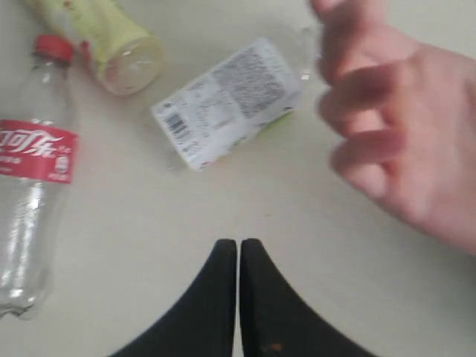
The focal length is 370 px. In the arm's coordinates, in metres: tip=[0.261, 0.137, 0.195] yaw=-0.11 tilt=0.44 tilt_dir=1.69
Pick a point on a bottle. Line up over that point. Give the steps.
Bottle: pixel (39, 140)
Going straight down, the gripper lands at: (256, 216)
Gap right in the image ≈ -0.176 m
Gap up in the image ≈ 0.060 m
Image right, in the arm's axes = (cos(yaw), sin(yaw)) = (cos(-0.11), sin(-0.11)) = (0.994, -0.110)
Image up, in the arm's axes = (-sin(yaw), cos(yaw)) = (0.110, 0.994)
Move = gap right · image right + gap up · image up = -0.176 · (0.994, -0.110) + 0.060 · (0.110, 0.994) = (-0.168, 0.079) m
Target = tip + move = (0.261, 0.137) + (-0.168, 0.079) = (0.093, 0.216) m
Distance to move = √((-0.168)² + 0.079²) = 0.186 m
Lined up to begin with (within 0.02 m)? 0.186 ≥ 0.02, so no
